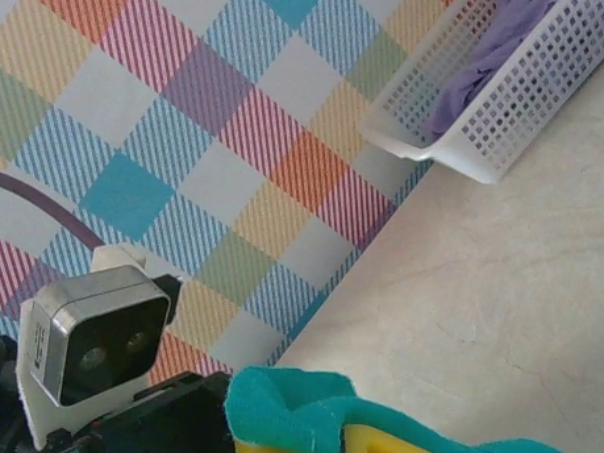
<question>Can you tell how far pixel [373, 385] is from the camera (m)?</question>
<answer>0.537 metres.</answer>
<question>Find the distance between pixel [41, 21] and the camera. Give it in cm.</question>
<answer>61.7 centimetres.</answer>
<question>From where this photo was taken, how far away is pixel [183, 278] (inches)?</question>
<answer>28.6 inches.</answer>
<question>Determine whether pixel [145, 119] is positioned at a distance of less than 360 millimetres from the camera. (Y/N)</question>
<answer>N.</answer>
